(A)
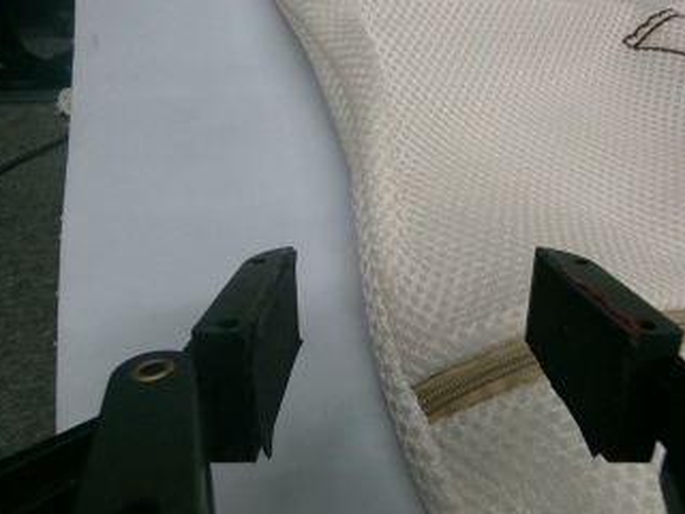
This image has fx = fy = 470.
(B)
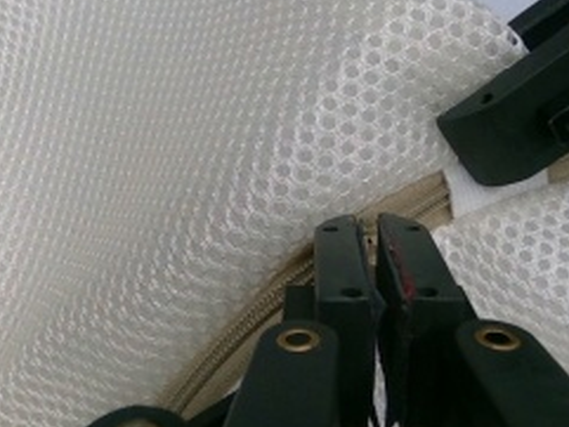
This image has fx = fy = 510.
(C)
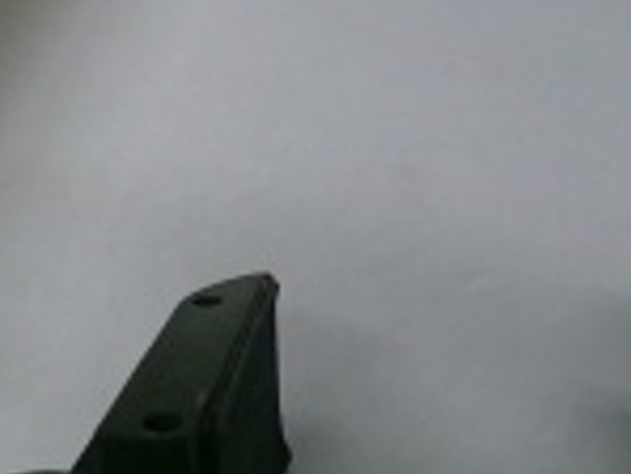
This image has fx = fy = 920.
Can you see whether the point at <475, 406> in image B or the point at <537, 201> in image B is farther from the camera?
the point at <537, 201> in image B
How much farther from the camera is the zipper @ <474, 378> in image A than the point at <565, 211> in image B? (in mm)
23 millimeters
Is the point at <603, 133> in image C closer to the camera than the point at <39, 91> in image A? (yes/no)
yes
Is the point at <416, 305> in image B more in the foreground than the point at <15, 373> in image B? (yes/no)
yes
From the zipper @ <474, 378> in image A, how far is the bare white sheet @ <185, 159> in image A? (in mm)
128 millimeters
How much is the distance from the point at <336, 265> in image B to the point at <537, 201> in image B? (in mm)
53 millimeters
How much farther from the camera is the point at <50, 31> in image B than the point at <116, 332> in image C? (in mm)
55 millimeters
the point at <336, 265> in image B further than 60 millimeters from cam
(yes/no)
yes
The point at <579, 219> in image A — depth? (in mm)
171 millimeters
